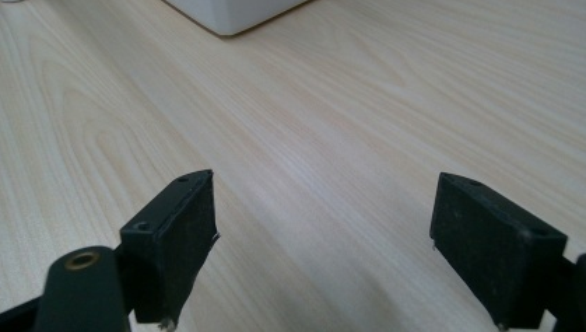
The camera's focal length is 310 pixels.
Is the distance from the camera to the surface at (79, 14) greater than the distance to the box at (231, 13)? yes
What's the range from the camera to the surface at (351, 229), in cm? 14.2 cm
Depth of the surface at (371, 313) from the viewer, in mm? 121 mm
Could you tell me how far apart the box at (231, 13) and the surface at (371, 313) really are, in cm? 21.0 cm
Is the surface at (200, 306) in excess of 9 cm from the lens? yes
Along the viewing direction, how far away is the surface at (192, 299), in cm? 12.4 cm
